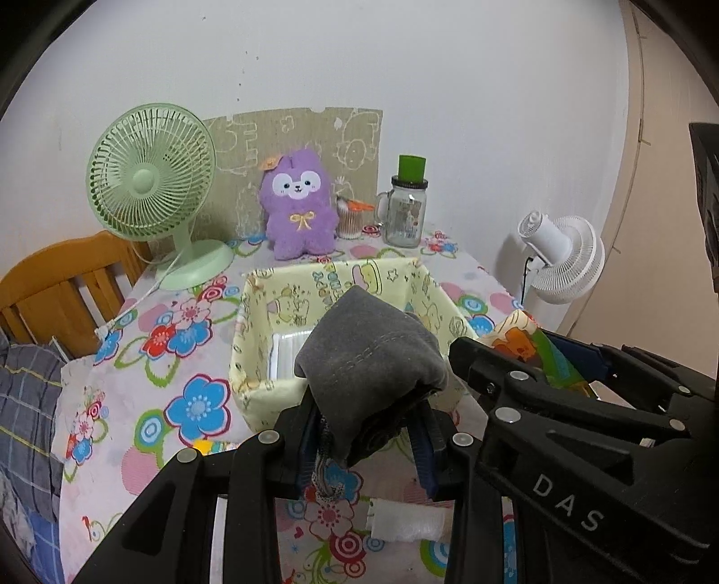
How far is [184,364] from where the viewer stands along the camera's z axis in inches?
11.55

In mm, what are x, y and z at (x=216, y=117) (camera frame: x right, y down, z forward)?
(-293, -394, 392)

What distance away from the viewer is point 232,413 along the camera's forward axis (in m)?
0.252

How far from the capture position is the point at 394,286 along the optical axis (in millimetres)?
324

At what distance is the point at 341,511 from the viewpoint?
0.613 feet

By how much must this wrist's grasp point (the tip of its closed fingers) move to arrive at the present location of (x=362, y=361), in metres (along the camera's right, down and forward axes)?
(0.000, -0.019, -0.041)

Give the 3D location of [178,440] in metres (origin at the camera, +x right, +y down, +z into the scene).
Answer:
(-0.188, 0.129, 0.215)

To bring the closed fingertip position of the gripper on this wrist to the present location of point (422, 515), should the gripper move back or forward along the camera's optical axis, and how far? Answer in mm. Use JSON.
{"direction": "forward", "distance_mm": 42}

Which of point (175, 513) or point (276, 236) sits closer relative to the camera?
point (175, 513)

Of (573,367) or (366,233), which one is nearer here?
(573,367)

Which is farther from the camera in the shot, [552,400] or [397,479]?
[397,479]

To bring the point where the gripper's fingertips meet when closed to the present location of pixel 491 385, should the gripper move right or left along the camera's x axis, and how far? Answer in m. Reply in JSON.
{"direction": "right", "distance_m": 0.047}

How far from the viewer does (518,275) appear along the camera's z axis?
35.83 inches

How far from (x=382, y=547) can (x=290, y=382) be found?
0.155 m

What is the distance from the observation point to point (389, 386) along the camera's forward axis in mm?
84

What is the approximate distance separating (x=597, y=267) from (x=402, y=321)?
766 mm

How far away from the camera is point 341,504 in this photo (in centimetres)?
19.2

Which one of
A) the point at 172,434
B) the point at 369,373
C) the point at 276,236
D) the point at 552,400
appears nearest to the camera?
the point at 552,400

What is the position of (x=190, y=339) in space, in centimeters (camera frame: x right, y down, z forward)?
(-23.6, 3.5, 32.6)

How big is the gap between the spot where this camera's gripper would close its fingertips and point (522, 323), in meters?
0.092

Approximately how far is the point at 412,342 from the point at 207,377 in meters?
0.283

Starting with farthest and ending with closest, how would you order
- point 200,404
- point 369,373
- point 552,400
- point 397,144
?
point 397,144
point 200,404
point 369,373
point 552,400

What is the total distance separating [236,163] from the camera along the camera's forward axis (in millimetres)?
469

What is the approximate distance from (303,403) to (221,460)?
36mm

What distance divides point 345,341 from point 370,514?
0.162 meters

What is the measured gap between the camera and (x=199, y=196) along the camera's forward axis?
0.335 metres

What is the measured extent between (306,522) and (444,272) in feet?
1.446
